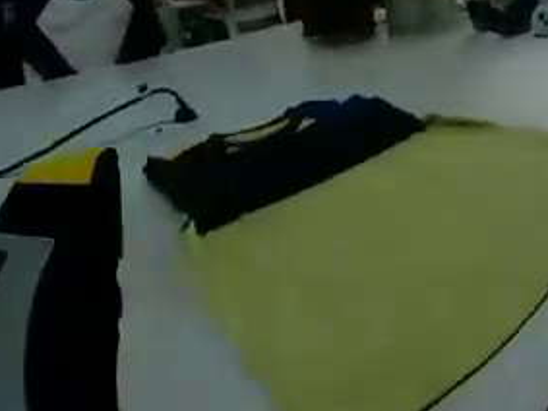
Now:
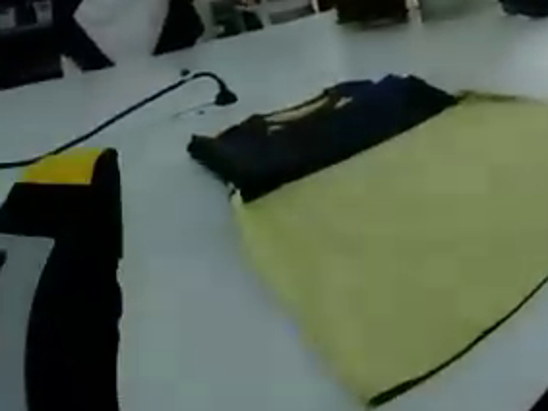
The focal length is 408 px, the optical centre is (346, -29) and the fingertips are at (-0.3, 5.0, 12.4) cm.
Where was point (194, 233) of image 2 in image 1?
[147, 267]
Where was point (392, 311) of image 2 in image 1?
[355, 361]
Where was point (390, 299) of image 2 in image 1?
[353, 348]
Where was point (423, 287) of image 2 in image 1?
[388, 336]
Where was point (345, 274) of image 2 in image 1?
[306, 319]
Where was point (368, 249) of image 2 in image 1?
[330, 291]
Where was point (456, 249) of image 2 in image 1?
[424, 293]
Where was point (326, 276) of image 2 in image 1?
[285, 321]
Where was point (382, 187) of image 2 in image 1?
[345, 221]
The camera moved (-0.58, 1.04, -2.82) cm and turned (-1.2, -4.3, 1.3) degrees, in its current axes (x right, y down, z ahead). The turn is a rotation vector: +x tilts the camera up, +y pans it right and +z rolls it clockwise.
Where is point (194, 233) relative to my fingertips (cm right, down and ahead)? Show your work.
Match in image 1: (147, 267)
Lens distortion: too large to triangulate
Depth by eye ≈ 28.0 cm
Right of the camera ≈ -13.1 cm
Down from the camera ≈ 22.6 cm
Offset = (right, down, depth) − fingertips = (-13.1, 22.6, 28.0) − (-0.3, 5.0, 12.4) = (-12.8, 17.6, 15.6) cm
Is that point where the fingertips would close? no
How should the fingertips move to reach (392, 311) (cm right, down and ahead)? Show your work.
Match in image 1: (355, 361)
Lens distortion: too large to triangulate
Depth by eye ≈ 18.1 cm
Right of the camera ≈ 2.7 cm
Down from the camera ≈ 20.5 cm
Offset = (right, down, depth) − fingertips = (2.7, 20.5, 18.1) − (-0.3, 5.0, 12.4) = (3.0, 15.5, 5.7) cm
Is that point where the fingertips would close? no
